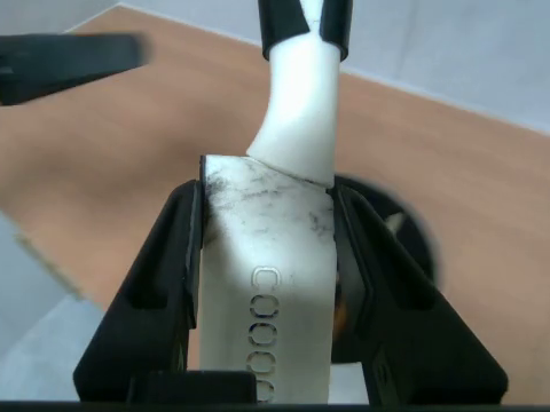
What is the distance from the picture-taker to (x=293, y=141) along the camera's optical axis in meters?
0.137

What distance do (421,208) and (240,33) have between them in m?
0.602

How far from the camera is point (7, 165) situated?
2.156ft

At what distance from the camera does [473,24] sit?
0.569 metres

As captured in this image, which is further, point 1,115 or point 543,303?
point 1,115

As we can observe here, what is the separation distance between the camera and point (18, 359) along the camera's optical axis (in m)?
1.155

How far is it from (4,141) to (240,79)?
0.500 m

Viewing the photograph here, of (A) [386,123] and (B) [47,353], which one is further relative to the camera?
(B) [47,353]

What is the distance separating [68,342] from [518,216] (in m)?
1.263

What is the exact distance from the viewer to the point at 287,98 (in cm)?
14.1

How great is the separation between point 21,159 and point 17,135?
0.290 feet

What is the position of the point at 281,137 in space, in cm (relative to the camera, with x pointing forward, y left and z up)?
(13.7, -0.2, 2.5)

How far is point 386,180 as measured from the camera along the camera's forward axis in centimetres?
55.5

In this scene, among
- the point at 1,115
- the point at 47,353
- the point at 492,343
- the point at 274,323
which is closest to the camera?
the point at 274,323

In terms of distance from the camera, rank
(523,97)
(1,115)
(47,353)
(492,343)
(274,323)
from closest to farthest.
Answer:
(274,323)
(492,343)
(523,97)
(1,115)
(47,353)

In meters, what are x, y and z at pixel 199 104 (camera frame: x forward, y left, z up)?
(0.723, 0.148, 0.199)

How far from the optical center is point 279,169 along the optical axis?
13.5 cm

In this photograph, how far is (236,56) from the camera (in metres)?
0.828

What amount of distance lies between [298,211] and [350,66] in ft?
2.229

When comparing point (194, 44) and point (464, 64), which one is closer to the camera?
point (464, 64)

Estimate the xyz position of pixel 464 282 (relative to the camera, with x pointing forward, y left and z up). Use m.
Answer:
(0.450, -0.217, -0.088)

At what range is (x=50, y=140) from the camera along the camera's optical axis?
694 mm

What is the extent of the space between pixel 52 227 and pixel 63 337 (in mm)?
823
